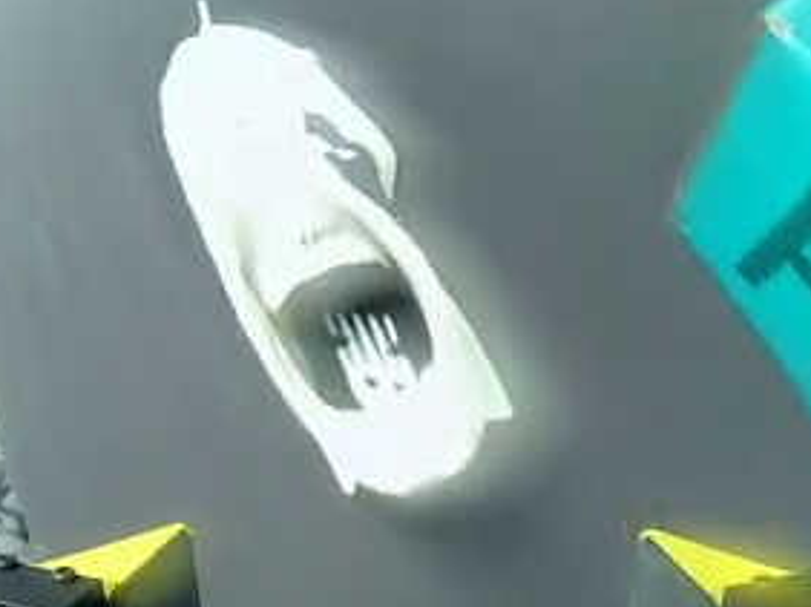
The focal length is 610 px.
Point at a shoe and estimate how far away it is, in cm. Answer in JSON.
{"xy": [349, 320], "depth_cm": 28.1}
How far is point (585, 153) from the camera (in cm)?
32.5
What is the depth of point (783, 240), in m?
0.226
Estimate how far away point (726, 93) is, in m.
0.325
